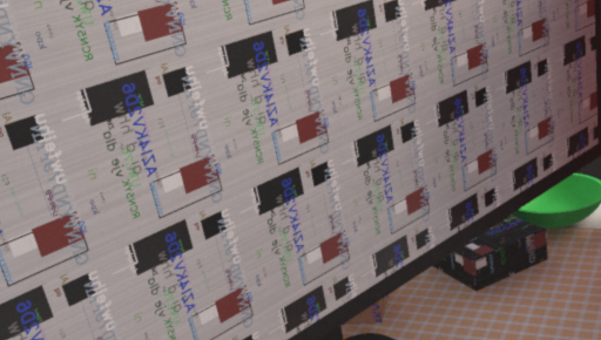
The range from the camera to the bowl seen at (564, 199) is 0.659 m.
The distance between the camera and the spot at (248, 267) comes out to 0.329 m.
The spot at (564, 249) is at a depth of 0.586 m.
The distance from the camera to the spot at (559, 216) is 0.595 m.
